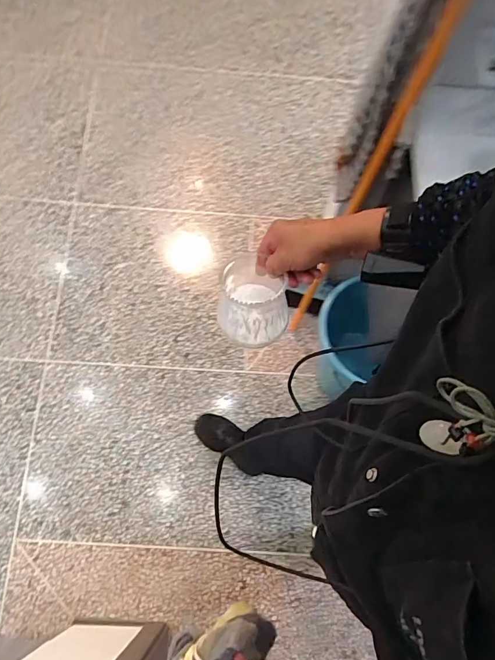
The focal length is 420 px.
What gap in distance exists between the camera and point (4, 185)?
2.443 meters

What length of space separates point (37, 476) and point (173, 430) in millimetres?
526

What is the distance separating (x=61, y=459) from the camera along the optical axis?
1.511m

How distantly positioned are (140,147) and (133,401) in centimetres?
156.2

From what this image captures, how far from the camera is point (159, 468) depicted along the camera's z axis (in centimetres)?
147.8

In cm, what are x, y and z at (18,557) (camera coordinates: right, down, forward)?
(-81.2, 80.5, 138.6)

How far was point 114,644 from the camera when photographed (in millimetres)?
1094

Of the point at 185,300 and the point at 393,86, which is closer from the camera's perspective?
the point at 393,86

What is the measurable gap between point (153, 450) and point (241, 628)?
40.39 inches

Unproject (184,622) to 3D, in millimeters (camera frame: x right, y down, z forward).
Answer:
(-210, 965, 1251)

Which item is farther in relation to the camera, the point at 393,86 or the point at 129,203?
the point at 129,203

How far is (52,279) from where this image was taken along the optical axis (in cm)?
197.8

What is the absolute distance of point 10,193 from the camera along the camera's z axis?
7.850 ft

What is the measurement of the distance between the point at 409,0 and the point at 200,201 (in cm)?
127.9

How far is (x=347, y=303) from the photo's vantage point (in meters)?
1.510

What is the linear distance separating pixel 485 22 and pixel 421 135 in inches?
9.13

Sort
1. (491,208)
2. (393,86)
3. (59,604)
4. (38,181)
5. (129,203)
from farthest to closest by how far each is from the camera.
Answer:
(38,181)
(129,203)
(59,604)
(393,86)
(491,208)

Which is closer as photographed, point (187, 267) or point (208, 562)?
point (208, 562)

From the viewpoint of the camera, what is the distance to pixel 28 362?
1745mm

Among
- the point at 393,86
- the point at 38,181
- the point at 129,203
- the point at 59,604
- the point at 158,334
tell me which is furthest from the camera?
the point at 38,181

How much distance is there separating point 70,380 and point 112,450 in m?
0.355

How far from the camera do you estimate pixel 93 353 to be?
5.670 ft

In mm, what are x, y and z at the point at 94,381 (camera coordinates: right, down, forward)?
(-599, 212, 1658)
